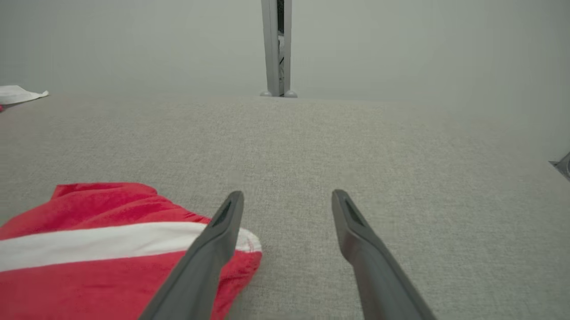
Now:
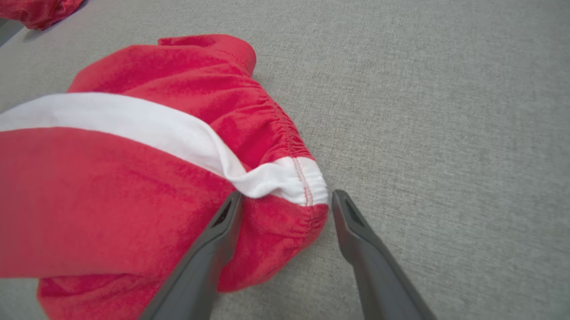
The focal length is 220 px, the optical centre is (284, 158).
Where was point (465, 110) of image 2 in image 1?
[294, 215]
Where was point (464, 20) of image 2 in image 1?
[300, 143]
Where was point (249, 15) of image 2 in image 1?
[144, 145]
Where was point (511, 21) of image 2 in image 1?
[330, 140]
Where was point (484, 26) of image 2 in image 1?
[312, 147]
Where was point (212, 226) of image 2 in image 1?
on the gripper
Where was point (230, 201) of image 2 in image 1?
moved
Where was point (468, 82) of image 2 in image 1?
[298, 192]
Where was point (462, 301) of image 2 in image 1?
out of view
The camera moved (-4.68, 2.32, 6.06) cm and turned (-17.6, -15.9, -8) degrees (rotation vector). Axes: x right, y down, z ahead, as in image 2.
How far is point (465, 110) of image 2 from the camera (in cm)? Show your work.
Same point in image 1: (294, 215)
Lens distortion: small
Corrected for the turn = (294, 215) rotated by (17.6, 15.9, 8) degrees = (353, 152)
Parallax in x = 353 - 465 = -112 px
Pixels from centre = 353 - 284 = 69 px
Depth = (focal length × move right - pixels from centre × move ahead) / parallax = (220 × (-4.68) - 69 × 6.06) / (-112) = (-1029.6 - 418.14) / (-112) = -1447.74 / (-112) = 12.9 cm
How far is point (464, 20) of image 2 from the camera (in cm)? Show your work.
Same point in image 1: (300, 143)
Lens distortion: too large to triangulate
Depth ≈ 16.5 cm
